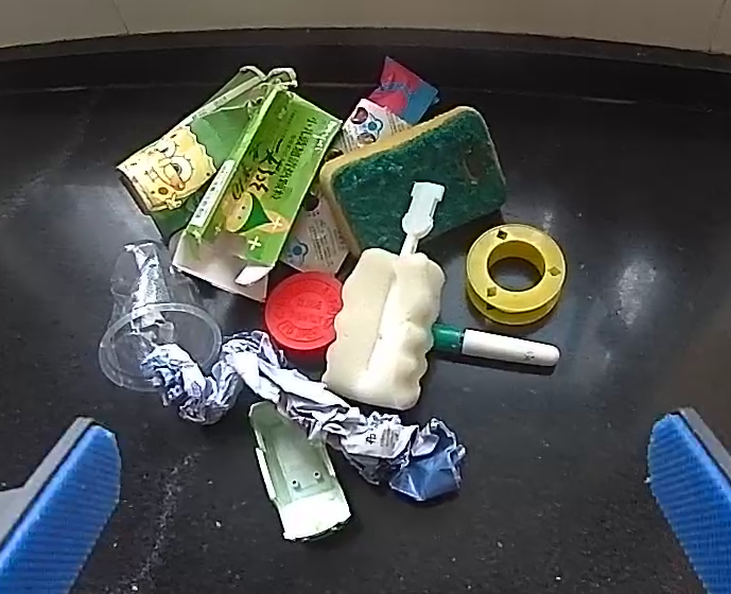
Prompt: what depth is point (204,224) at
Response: I'd say 13.7 inches.

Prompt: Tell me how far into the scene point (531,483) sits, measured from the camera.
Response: Around 12.7 inches.

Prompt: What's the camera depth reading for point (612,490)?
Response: It's 12.3 inches away.

